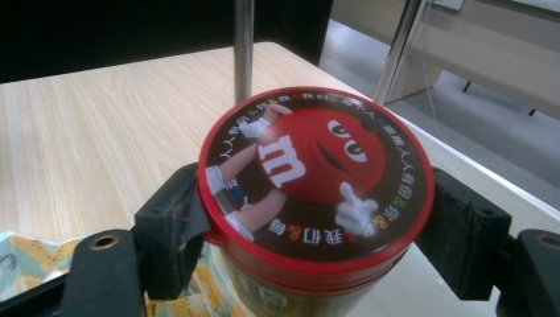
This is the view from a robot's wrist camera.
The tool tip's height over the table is 157 millimetres.
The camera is 236 millimetres above the table.
